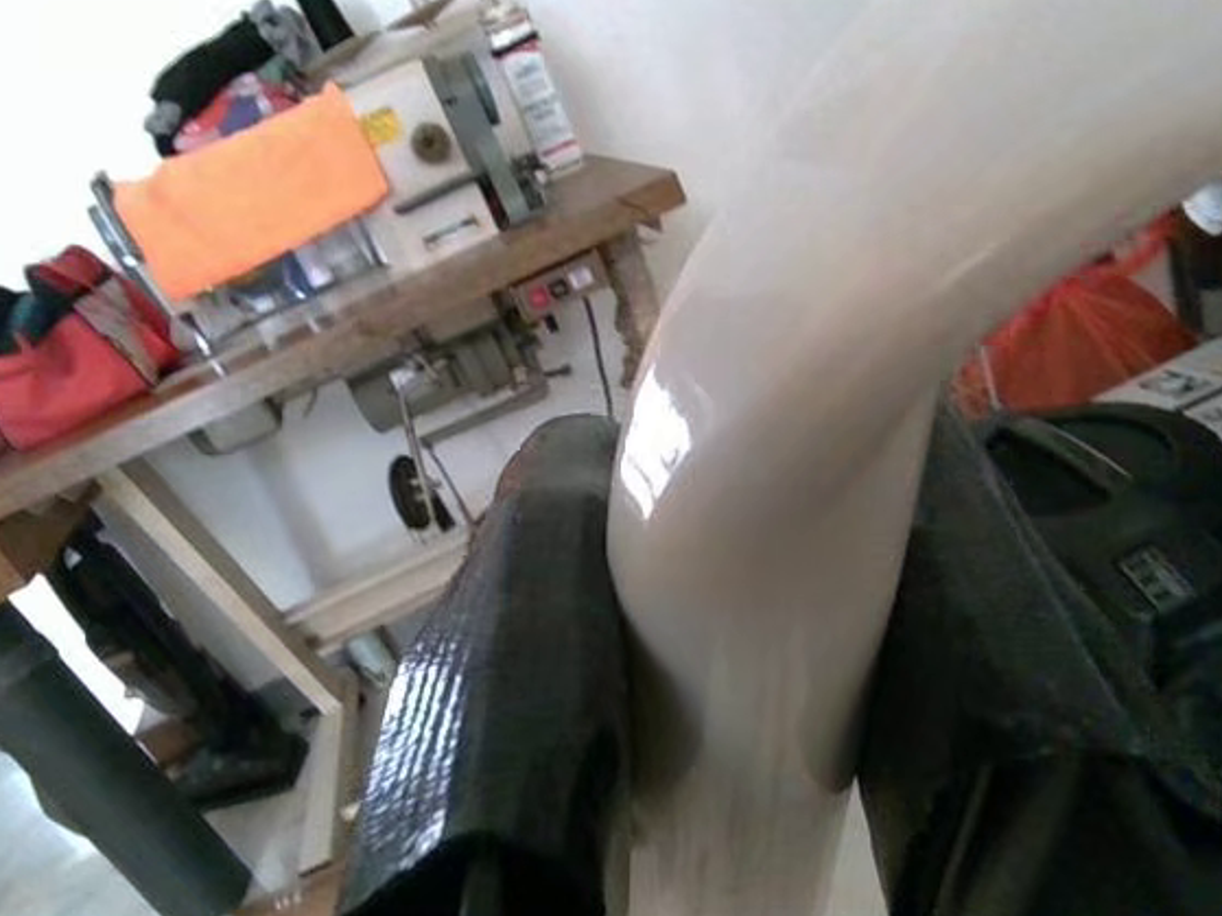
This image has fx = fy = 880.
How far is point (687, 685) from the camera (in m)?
0.065
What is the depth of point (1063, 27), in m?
0.066
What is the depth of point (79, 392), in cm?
95.7
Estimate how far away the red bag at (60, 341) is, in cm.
90.8
